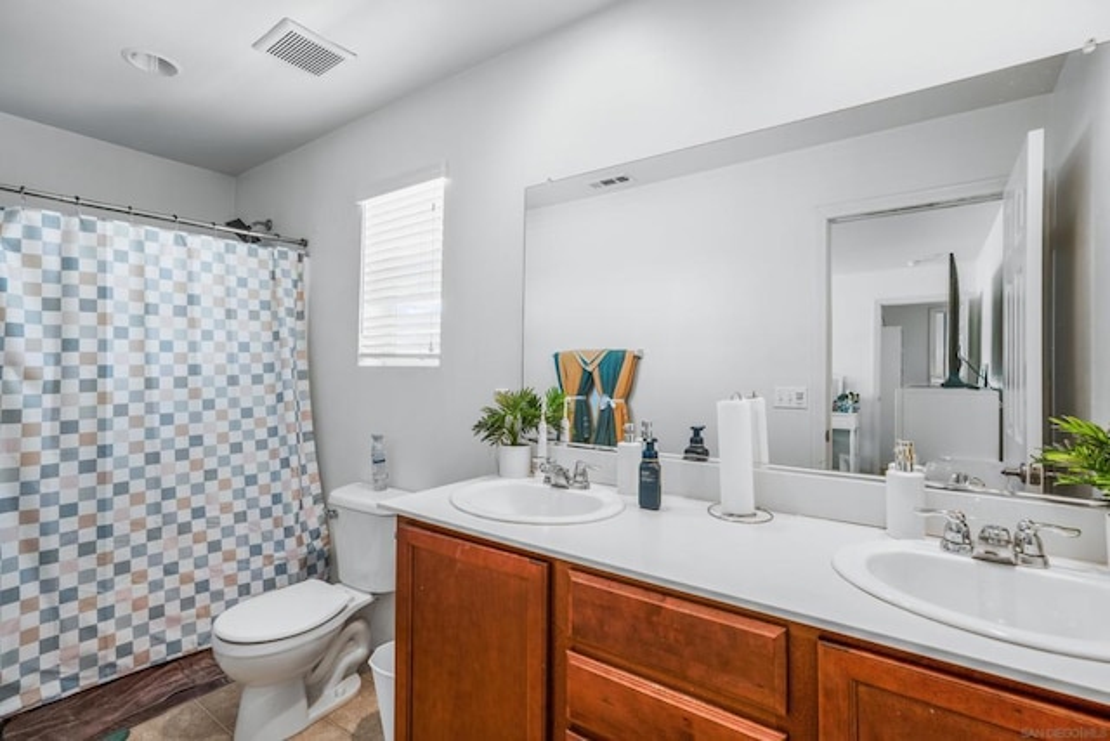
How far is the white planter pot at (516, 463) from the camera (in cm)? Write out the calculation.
Edge pixels: (497, 461), (531, 461)
Actual size: about 11.4 cm
Apparent size = 531 - 497 = 34 px
Focal length: about 540 px
Distance = focal length * actual size / apparent size = 540 * 11.4 / 34 = 181.1 cm
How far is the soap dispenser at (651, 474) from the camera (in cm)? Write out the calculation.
Edge pixels: (650, 437), (649, 510)
Actual size: about 18.8 cm
Apparent size = sqrt((650 - 649)^2 + (510 - 437)^2) = 73 px
Distance = focal length * actual size / apparent size = 540 * 18.8 / 73 = 139.1 cm
